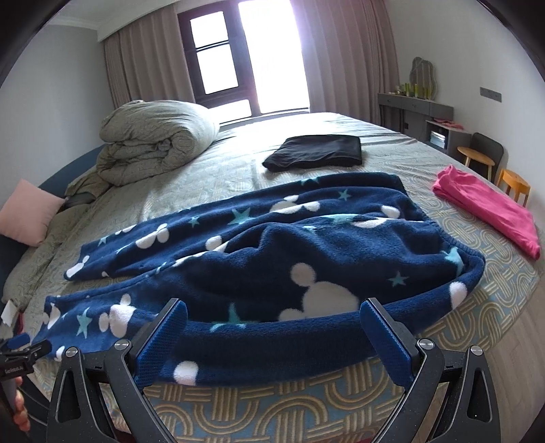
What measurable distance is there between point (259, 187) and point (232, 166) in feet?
0.789

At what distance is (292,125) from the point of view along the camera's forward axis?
1.081 metres

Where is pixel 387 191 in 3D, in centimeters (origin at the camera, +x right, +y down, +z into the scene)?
(19.2, -7.6, 31.0)

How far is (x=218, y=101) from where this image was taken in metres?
1.990

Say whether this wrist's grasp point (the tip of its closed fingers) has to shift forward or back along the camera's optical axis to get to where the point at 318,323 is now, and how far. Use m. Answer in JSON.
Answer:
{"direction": "forward", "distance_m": 0.042}

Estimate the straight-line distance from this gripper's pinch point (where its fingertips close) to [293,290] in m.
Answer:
0.099

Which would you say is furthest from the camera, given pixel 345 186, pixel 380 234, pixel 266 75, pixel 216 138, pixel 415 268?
pixel 266 75

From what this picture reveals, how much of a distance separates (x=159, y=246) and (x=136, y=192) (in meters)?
0.554

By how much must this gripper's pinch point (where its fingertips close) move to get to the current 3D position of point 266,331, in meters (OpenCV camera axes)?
(-0.006, 0.048, 0.046)

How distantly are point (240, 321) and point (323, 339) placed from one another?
8.9 cm

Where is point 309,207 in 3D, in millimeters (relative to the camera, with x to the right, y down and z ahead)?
(61, -49, 344)

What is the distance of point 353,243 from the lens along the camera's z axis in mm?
221

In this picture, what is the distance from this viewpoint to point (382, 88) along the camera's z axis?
1893mm

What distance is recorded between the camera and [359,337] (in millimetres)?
158

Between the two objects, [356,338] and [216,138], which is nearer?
[356,338]

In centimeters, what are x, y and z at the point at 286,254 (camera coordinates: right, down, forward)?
(1.6, 1.9, 22.7)

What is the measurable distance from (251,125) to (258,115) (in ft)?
3.488

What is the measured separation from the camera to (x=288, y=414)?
133 millimetres

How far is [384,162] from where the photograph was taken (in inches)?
20.13

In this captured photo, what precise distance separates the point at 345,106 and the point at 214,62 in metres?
1.619

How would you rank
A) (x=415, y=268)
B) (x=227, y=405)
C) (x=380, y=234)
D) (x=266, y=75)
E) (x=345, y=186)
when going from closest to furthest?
(x=227, y=405) → (x=415, y=268) → (x=380, y=234) → (x=345, y=186) → (x=266, y=75)

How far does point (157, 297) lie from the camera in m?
0.252

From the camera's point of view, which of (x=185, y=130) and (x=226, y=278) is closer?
(x=226, y=278)

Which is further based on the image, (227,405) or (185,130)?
(185,130)

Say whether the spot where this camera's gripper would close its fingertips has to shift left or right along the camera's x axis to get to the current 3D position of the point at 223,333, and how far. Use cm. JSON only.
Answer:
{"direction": "left", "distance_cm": 4.7}

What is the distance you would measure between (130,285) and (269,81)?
2.525 m

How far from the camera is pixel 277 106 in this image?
2.165 metres
